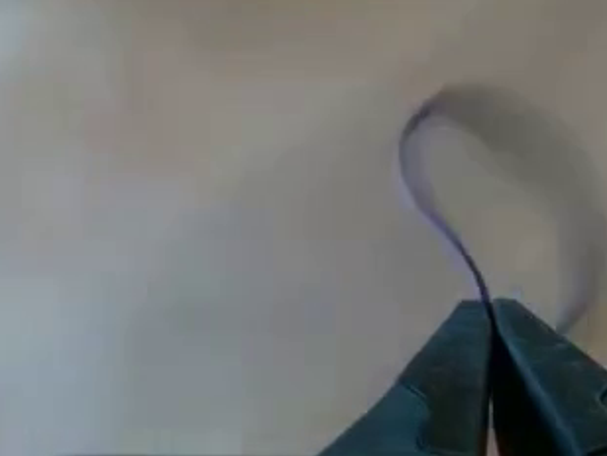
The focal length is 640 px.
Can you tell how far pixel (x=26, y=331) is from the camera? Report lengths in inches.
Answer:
I'd say 5.3 in.
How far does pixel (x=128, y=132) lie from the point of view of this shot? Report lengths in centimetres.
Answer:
Pixel (x=128, y=132) sits about 13.5 cm away.
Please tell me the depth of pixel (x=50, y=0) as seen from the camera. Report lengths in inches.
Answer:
The camera is 5.5 in from pixel (x=50, y=0).
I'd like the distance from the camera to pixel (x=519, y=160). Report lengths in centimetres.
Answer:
Looks like 12.5 cm.
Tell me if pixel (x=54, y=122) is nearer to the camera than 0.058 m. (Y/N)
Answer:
N
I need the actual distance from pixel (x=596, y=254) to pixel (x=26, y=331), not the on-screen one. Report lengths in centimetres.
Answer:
roughly 11.3 cm
